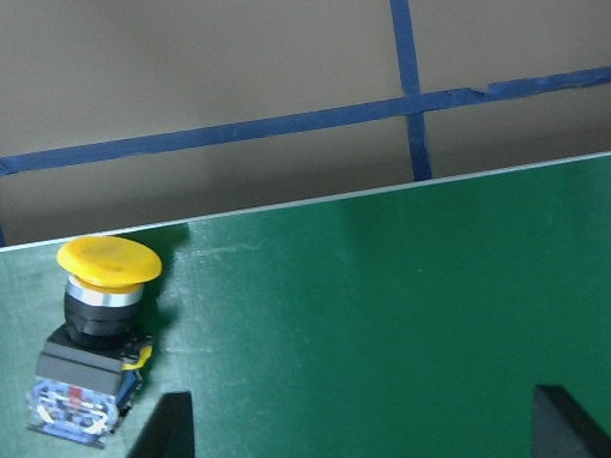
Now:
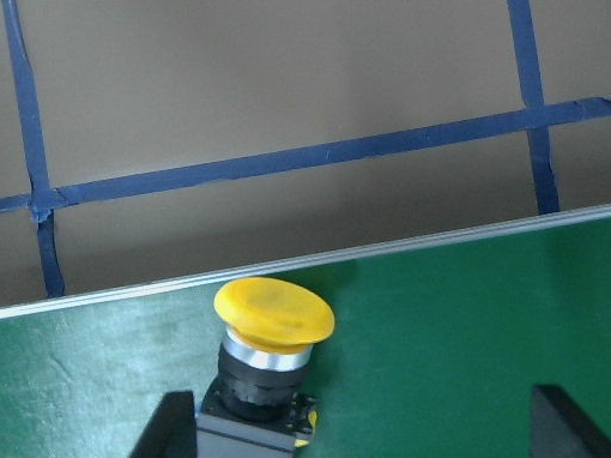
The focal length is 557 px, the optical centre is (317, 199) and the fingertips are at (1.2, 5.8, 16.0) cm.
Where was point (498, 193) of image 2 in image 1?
[380, 169]
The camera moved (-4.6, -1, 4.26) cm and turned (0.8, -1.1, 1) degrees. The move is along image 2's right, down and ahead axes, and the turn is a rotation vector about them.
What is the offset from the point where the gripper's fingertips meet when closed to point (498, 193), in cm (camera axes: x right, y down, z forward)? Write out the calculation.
Match in image 1: (380, 169)
Lens distortion: small
With the camera's turn undone = (380, 169) rotated by (-0.8, 1.1, -1) degrees = (390, 176)
Disparity in x = 390 - 498 = -108 px
Pixels from centre = 390 - 317 = 73 px
Depth = (focal length * move right - pixels from centre * move ahead) / disparity = (557 * (-4.6) - 73 * 4.26) / (-108) = (-2562.2 - 310.98) / (-108) = -2873.18 / (-108) = 26.6 cm
Right of the camera = (x - centre x) * depth / focal length = (498 - 317) * 26.6 / 557 = 8.6 cm
Down from the camera = (y - centre y) * depth / focal length = (193 - 199) * 26.6 / 557 = -0.3 cm
Offset = (right, down, depth) - fingertips = (8.6, -0.3, 26.6) - (1.2, 5.8, 16.0) = (7.4, -6.1, 10.6) cm
Between the fingers? no
